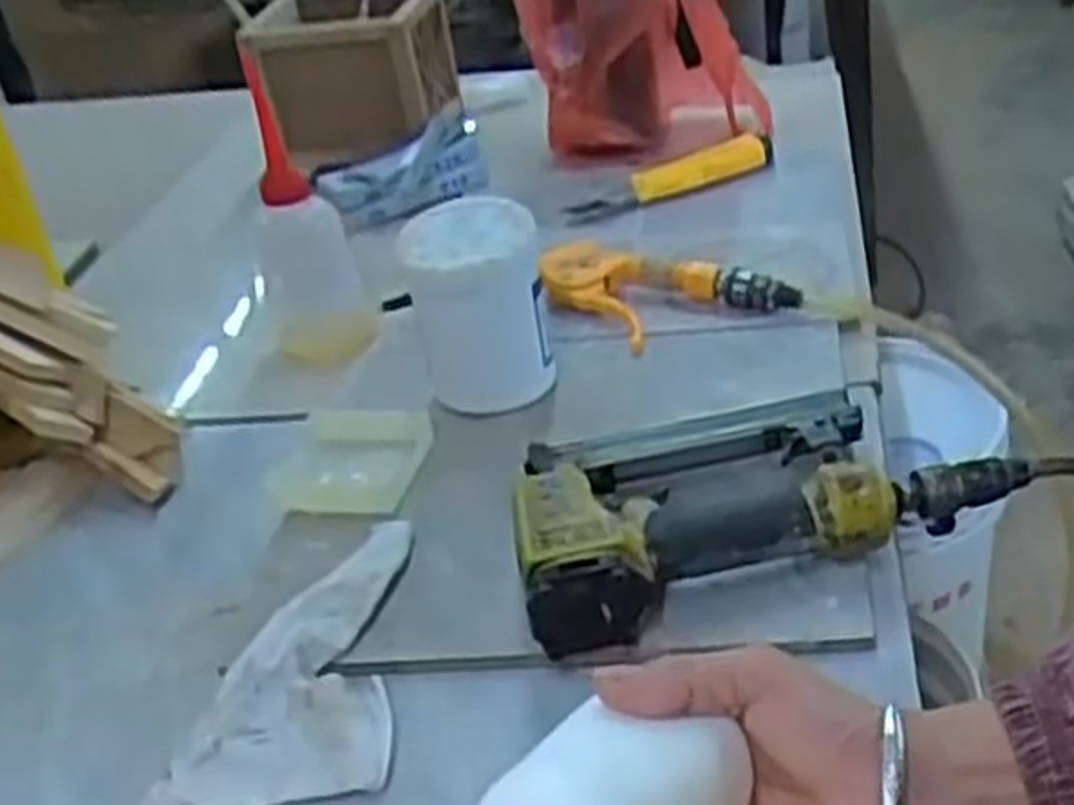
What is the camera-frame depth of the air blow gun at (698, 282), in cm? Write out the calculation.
Edge pixels: (540, 262), (803, 305)
Physical size parallel to the image plane ≈ 17.0 cm
Size in the image = √((803 − 540)² + (305 − 262)²) = 266 px
Focal length ≈ 1310 px
Distance = focal length × physical size / size in the image = 1310 × 17.0 / 266 = 83.7 cm
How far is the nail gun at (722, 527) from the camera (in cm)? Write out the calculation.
Edge pixels: (518, 568), (900, 495)
Physical size parallel to the image plane ≈ 18.7 cm
Size in the image = √((900 − 518)² + (568 − 495)²) = 389 px
Distance = focal length × physical size / size in the image = 1310 × 18.7 / 389 = 63.0 cm
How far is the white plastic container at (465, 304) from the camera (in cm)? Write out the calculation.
Edge pixels: (456, 199), (512, 411)
Physical size parallel to the image plane ≈ 12.5 cm
Size in the image = √((512 − 456)² + (411 − 199)²) = 219 px
Distance = focal length × physical size / size in the image = 1310 × 12.5 / 219 = 74.8 cm
